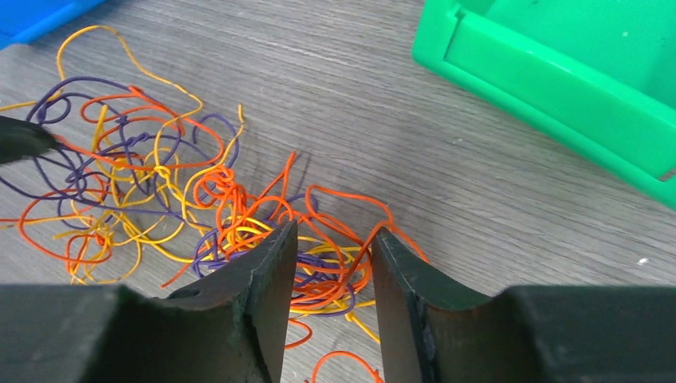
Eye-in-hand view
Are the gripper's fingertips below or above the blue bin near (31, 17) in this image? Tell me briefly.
In the image, the gripper's fingertips are below the blue bin near (31, 17).
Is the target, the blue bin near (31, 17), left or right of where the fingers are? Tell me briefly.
Confirmed: left.
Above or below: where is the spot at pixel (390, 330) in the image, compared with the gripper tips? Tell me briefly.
In the image, the spot at pixel (390, 330) is below the gripper tips.
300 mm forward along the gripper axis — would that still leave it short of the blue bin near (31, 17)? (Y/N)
N.
